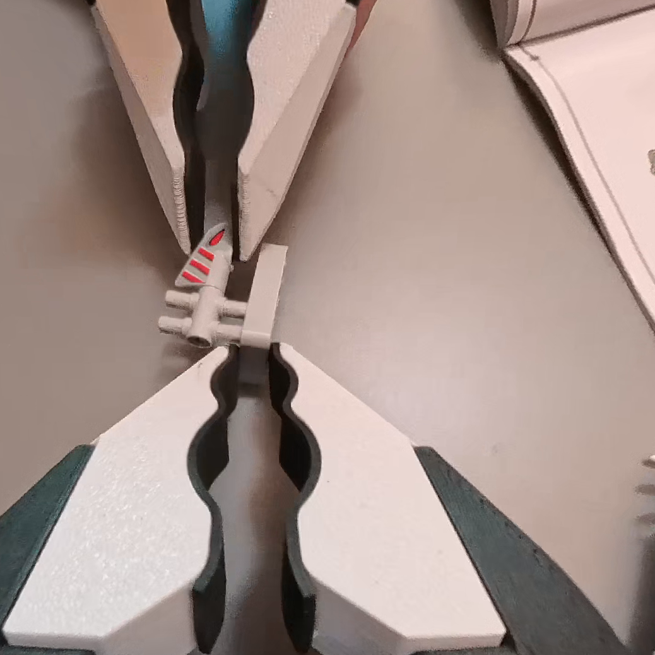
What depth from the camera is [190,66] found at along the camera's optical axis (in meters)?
0.136

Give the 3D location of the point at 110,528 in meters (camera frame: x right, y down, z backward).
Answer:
(-0.034, 0.031, -0.070)

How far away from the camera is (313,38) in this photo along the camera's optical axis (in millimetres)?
132

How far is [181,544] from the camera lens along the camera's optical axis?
0.226ft

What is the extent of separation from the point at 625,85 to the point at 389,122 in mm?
81

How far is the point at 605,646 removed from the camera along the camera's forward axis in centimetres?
6.4

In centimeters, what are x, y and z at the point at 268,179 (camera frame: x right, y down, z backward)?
(-1.8, -3.8, -14.1)

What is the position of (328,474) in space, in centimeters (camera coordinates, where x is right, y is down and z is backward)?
(-0.1, 2.6, -8.6)

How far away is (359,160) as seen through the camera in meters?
0.193

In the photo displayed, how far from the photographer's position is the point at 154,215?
7.03 inches

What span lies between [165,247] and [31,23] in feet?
0.413

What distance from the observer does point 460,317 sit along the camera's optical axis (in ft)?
0.558

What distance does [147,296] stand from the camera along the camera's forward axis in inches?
6.50

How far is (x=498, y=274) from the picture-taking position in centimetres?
17.8
